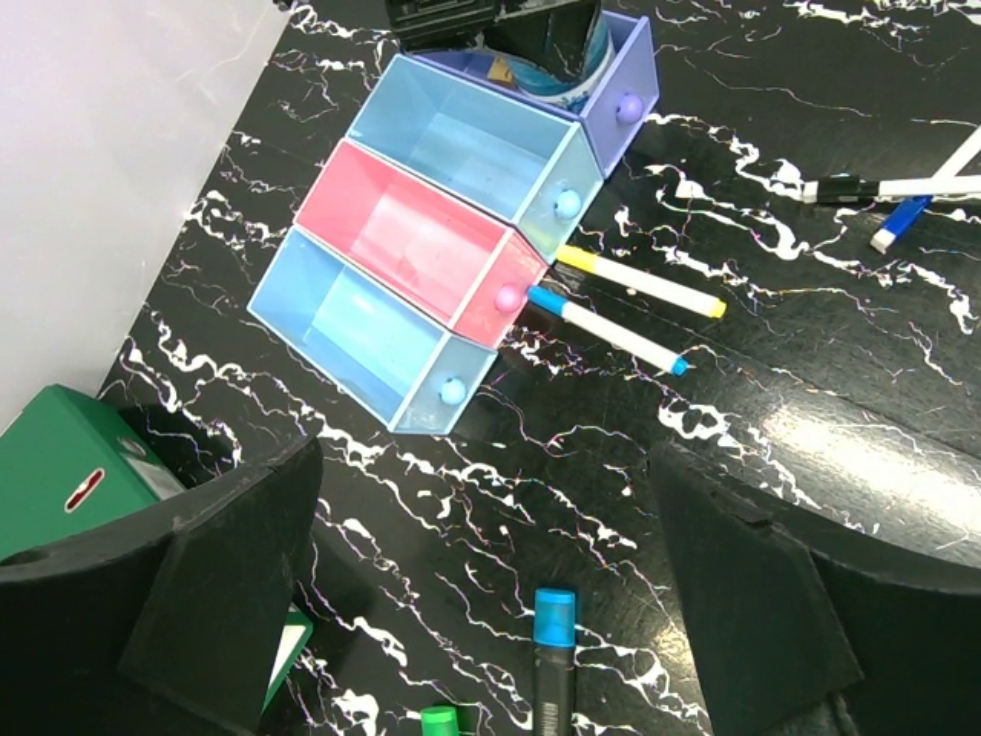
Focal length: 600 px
Operator: What forward distance along the approach axis separates the fingertips from the containers at (445, 229)?
Robot: Around 12.3 in.
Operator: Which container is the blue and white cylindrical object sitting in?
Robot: The purple one
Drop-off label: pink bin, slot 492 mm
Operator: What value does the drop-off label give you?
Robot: 492 mm
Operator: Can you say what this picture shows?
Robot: It shows a row of colourful open bins on a black marbled surface, with several markers lying around and dark gripper fingers in view.
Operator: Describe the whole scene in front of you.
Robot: Four open bins in blue, pink and purple stand in a row on a black surface with white marbling, and a blue and white object sits in the purple one. Markers with caps of different colours are scattered around the surface. A green box is at the left, and dark gripper parts show at the top and along the lower edges.
